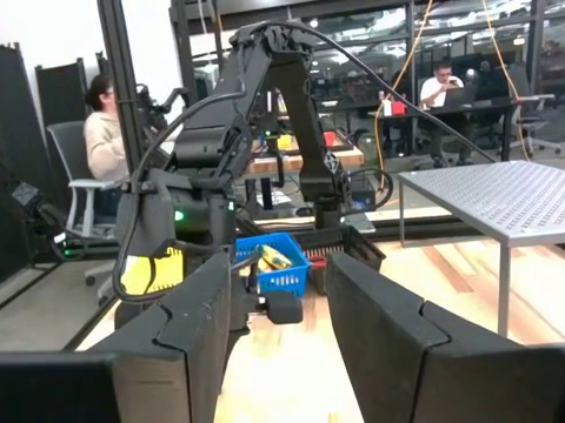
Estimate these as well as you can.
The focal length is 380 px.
the point at (x=426, y=141) depth estimate:
4.17 m
lens-to-point at (x=80, y=309) distance:
2.28 m
the point at (x=60, y=56) distance from viewpoint:
3.26 m
distance from camera to the point at (x=22, y=149):
2.89 m
the point at (x=33, y=257) distance from lens:
2.92 m
farther object (the point at (x=553, y=268) | the point at (x=47, y=250)):
the point at (x=47, y=250)
the point at (x=47, y=250) to the point at (x=33, y=257) straight line:
2.62 m
